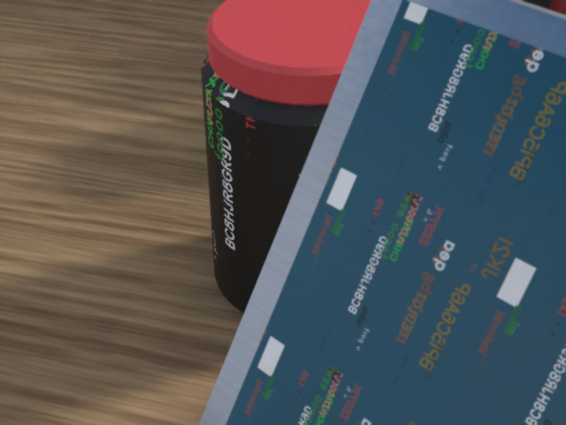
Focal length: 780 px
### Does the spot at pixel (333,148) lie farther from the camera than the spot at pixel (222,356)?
No.

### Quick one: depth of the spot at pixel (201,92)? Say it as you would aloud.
Fifty centimetres.

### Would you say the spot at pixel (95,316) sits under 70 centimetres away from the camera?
Yes.

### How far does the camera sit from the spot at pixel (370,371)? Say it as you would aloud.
Twenty-one centimetres.

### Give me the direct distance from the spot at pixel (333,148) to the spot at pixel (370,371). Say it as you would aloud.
Six centimetres.

